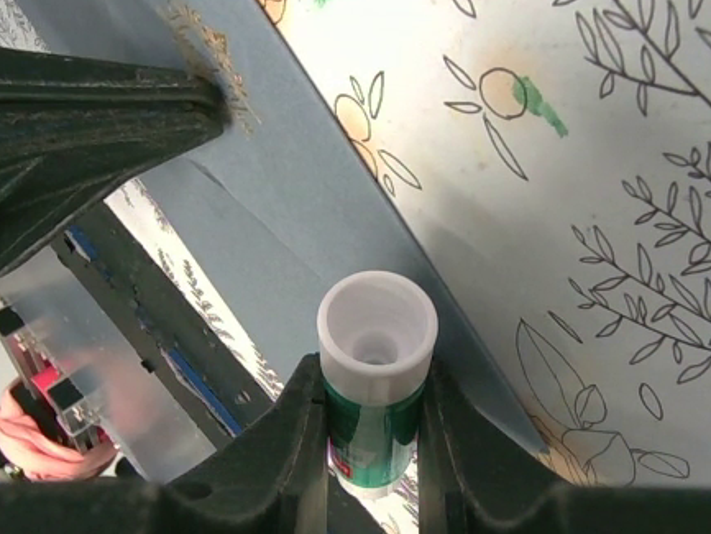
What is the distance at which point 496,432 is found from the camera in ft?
0.31

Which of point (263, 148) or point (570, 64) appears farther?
point (263, 148)

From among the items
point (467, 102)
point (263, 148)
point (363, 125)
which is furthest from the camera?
point (263, 148)

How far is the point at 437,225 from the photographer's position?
0.12 meters

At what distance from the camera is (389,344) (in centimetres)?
11.5

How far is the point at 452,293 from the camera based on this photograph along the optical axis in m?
0.13

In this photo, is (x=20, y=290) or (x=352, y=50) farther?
(x=20, y=290)

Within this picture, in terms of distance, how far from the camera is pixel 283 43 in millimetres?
127

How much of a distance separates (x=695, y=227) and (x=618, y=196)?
0.01m

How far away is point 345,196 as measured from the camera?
139mm

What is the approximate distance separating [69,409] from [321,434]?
712 millimetres

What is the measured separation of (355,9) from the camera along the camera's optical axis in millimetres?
109

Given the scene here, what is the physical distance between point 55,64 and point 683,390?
13.1 cm

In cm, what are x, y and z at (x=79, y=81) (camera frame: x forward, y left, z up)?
(13.3, 5.5, 3.7)

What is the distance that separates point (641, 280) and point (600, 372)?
0.02 meters

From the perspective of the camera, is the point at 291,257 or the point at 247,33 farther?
the point at 291,257

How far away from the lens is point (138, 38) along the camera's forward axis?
169 millimetres

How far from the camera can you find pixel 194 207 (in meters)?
0.20

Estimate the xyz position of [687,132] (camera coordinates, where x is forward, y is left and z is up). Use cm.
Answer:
(7.9, -4.1, 1.7)

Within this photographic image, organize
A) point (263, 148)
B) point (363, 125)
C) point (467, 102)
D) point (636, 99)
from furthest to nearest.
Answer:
1. point (263, 148)
2. point (363, 125)
3. point (467, 102)
4. point (636, 99)

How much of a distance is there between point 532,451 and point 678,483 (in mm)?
34

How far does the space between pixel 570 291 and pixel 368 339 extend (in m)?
0.04

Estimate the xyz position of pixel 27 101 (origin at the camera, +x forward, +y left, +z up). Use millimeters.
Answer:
(131, 65, 33)
